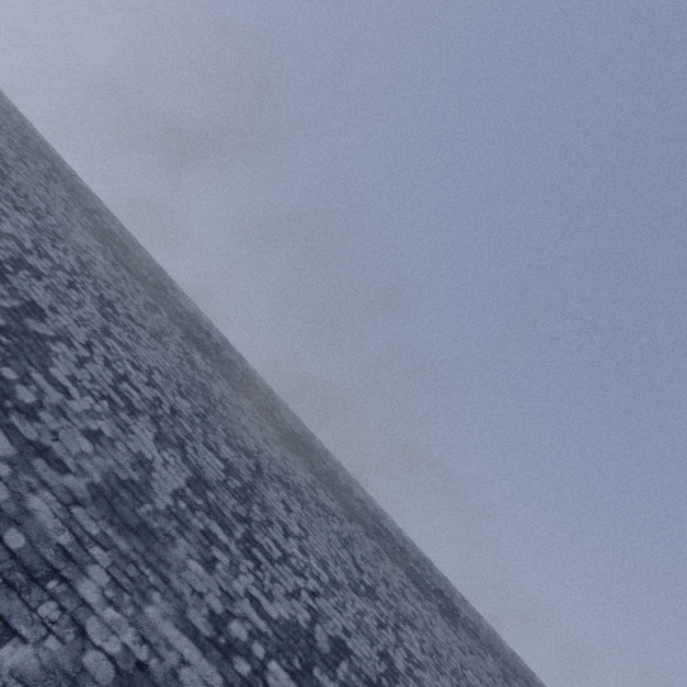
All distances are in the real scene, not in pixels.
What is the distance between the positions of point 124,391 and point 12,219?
419 centimetres

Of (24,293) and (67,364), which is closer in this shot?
(67,364)

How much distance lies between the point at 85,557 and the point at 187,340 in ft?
22.5

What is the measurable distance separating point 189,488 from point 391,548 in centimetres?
598

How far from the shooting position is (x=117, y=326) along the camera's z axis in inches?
364

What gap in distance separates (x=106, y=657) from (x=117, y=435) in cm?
323

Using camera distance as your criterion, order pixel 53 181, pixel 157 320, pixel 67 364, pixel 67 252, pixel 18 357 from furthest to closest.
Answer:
1. pixel 53 181
2. pixel 157 320
3. pixel 67 252
4. pixel 67 364
5. pixel 18 357

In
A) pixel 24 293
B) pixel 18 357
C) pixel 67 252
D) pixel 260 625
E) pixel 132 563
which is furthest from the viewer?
pixel 67 252

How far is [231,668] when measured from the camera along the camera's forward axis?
519 cm

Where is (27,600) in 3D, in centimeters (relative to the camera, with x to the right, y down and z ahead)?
(-289, 235, 418)

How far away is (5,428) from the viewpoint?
5.48 m

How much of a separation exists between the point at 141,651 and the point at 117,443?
2994 mm

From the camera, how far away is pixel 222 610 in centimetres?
577

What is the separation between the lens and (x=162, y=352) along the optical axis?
32.5ft

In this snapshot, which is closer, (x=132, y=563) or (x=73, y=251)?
(x=132, y=563)

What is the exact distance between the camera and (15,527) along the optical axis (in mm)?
4646

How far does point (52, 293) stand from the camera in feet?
27.5

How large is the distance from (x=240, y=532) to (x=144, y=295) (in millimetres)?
6438

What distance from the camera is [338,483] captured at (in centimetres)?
1157

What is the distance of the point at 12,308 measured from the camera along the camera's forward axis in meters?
7.25

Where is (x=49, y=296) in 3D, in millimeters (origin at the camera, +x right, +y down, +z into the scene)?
(-4936, -735, 8238)

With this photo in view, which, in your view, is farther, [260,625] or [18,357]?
[18,357]

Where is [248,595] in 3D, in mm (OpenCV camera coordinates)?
(-1321, 3495, 6324)
